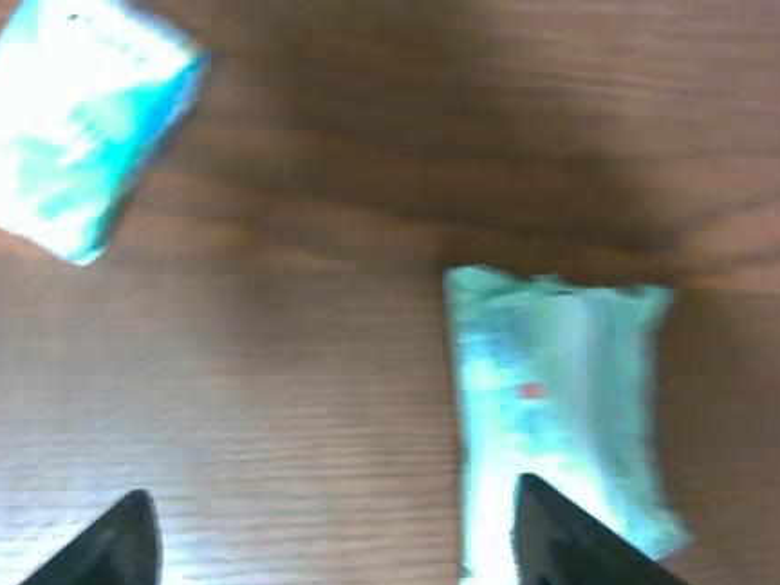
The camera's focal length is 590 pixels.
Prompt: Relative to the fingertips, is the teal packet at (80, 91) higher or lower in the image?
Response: higher

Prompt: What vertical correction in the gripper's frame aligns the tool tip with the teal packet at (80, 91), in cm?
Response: 6.2 cm up

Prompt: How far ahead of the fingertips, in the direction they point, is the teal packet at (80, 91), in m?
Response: approximately 0.107 m

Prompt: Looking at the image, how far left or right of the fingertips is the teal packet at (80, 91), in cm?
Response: 7.0 cm left

